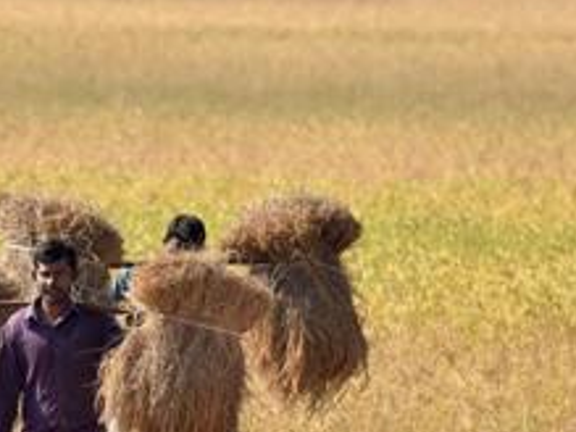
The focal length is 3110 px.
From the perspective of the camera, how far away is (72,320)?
444 inches

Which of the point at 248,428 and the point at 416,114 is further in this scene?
the point at 416,114

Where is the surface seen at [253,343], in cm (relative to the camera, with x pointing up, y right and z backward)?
(-51, -14, -1246)

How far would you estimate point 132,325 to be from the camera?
11.6 meters

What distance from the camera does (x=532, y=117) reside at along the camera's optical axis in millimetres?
38864

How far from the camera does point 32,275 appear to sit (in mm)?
12010

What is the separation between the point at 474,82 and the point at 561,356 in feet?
82.9

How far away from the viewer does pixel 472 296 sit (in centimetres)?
2062

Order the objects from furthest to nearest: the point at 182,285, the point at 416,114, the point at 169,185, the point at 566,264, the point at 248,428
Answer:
the point at 416,114 > the point at 169,185 > the point at 566,264 > the point at 248,428 > the point at 182,285

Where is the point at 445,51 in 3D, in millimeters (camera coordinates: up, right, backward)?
(2449, 2349, -46502)

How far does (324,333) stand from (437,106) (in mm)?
27899

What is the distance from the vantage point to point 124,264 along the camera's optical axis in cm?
1211

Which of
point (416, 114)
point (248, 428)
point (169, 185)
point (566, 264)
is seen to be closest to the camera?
point (248, 428)

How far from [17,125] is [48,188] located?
7994 millimetres

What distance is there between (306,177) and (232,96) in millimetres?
10089

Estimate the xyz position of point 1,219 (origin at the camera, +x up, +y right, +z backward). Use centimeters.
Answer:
(-2, -112, -1213)

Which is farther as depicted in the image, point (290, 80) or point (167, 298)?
point (290, 80)

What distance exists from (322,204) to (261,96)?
2875 centimetres

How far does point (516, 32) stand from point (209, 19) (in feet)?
18.4

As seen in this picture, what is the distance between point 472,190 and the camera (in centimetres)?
2891

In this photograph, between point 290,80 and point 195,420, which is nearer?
point 195,420

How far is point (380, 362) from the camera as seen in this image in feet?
56.9

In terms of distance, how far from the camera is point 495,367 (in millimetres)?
17382
